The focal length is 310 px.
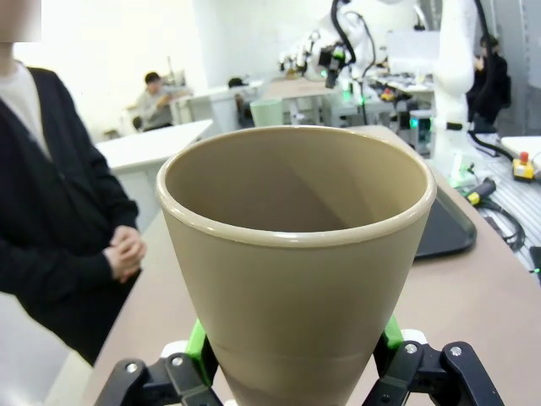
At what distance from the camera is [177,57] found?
3.48 metres

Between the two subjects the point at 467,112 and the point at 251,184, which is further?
the point at 467,112

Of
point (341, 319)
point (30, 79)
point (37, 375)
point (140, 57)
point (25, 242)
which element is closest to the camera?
point (341, 319)

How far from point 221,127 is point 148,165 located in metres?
2.79

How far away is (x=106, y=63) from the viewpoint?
3476 mm

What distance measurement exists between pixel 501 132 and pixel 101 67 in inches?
216.12

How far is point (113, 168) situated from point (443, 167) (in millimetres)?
1233

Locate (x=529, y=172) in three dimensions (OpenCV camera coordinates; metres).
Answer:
(0.882, -0.122, 0.784)

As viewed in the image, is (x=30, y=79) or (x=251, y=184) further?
(x=30, y=79)

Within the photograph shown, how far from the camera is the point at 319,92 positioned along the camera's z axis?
2051 mm

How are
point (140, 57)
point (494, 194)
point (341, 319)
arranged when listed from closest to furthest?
point (341, 319) → point (494, 194) → point (140, 57)

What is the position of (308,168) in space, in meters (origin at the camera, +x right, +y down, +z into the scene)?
(0.014, -0.015, 0.121)

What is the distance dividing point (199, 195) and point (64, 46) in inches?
193.57

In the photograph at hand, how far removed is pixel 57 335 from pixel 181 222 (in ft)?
2.32

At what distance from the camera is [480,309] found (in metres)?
0.30

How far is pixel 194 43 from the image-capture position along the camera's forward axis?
3.14m

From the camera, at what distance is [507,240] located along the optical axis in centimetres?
57.7

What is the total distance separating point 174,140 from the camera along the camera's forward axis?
1299mm

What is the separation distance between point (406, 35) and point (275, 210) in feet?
8.19

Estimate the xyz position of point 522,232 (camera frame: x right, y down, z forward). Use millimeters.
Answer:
(635, 62, 593)

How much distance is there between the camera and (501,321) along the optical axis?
275mm

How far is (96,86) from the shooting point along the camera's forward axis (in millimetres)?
3643

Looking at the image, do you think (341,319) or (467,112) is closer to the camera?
(341,319)
